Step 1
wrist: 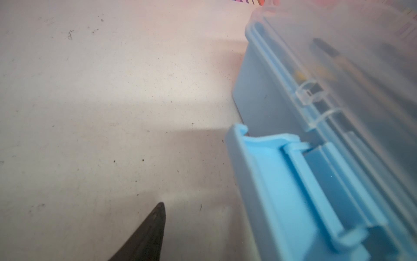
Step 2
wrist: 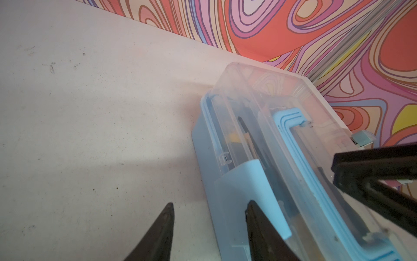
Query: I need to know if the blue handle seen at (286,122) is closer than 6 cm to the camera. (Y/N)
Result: N
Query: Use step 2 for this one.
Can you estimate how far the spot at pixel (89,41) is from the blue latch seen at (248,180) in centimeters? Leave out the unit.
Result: 34.6
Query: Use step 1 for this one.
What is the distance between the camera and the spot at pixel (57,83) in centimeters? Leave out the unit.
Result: 14.4
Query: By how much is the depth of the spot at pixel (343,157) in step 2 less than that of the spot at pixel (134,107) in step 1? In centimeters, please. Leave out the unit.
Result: 3.3
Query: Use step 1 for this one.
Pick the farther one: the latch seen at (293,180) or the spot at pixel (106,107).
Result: spot at pixel (106,107)
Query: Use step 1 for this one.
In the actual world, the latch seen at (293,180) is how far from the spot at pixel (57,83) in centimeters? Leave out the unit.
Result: 21.5
